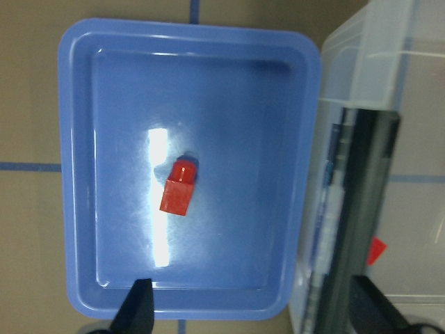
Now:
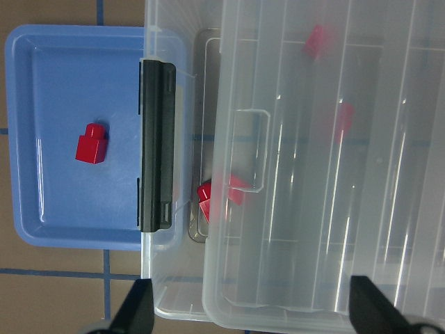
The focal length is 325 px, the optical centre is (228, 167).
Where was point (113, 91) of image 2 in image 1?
[209, 116]
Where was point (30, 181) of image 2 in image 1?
[87, 237]
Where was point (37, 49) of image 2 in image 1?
[101, 54]
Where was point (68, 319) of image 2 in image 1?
out of view
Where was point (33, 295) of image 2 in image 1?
out of view
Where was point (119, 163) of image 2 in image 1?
[210, 209]
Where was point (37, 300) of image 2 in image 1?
out of view
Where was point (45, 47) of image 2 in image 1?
[112, 51]
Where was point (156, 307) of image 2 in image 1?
out of view
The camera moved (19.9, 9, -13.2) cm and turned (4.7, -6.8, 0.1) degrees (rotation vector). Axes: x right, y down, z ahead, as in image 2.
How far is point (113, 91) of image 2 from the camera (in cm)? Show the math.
Match in image 1: (209, 116)
Lens distortion: small
Without the rotation = (209, 116) rotated by (-4.7, 6.8, -0.1) degrees = (248, 143)
Shift in x = 248 − 113 = 135 px
Pixels from centre = 248 − 228 = 20 px
Depth = (focal length × move right − pixels from centre × move ahead) ÷ shift = (325 × 19.9 − 20 × (-13.2)) ÷ 135 = (6467.5 − (-264)) ÷ 135 = 6731.5 ÷ 135 = 49.9 cm
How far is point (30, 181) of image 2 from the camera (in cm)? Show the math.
Match in image 1: (87, 237)
Lens distortion: small
Without the rotation = (87, 237) rotated by (-4.7, 6.8, -0.1) degrees = (129, 262)
Shift in x = 129 − 30 = 99 px
Pixels from centre = 129 − 228 = -99 px
Depth = (focal length × move right − pixels from centre × move ahead) ÷ shift = (325 × 19.9 − (-99) × (-13.2)) ÷ 99 = (6467.5 − 1306.8) ÷ 99 = 5160.7 ÷ 99 = 52.1 cm
